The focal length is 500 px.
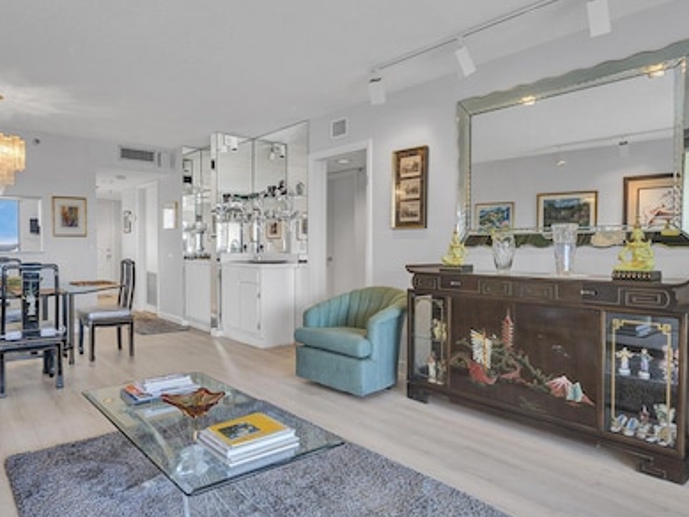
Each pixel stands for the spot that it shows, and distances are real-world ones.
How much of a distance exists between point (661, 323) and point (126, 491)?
2.81m

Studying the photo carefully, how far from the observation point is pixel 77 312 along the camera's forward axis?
16.3ft

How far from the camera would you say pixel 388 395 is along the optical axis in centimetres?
392

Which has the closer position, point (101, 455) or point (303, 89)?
point (101, 455)

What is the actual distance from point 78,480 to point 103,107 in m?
3.88

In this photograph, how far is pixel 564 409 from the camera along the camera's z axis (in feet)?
9.88

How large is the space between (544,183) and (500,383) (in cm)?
145

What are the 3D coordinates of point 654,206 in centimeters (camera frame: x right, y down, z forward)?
(185, -31, 313)

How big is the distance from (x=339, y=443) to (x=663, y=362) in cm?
185

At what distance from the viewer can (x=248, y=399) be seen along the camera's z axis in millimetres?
2540

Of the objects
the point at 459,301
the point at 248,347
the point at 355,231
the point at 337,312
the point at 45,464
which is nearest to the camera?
the point at 45,464

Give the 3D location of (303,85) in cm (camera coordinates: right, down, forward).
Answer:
(-38, -154, 445)

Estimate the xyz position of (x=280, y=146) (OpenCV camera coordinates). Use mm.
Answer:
(-806, -1384, 6091)

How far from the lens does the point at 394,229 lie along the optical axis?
15.2 ft

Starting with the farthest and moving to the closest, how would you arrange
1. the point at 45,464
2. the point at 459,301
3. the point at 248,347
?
the point at 248,347 → the point at 459,301 → the point at 45,464

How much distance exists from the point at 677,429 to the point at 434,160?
8.41 ft

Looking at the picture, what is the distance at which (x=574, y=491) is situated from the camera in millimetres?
2465

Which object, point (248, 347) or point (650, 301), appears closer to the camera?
point (650, 301)

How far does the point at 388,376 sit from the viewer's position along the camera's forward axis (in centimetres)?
392

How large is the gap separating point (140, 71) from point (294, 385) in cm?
287

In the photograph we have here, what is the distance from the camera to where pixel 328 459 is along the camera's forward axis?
2687 millimetres

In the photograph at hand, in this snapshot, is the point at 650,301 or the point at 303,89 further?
the point at 303,89

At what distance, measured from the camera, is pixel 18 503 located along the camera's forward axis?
211 cm
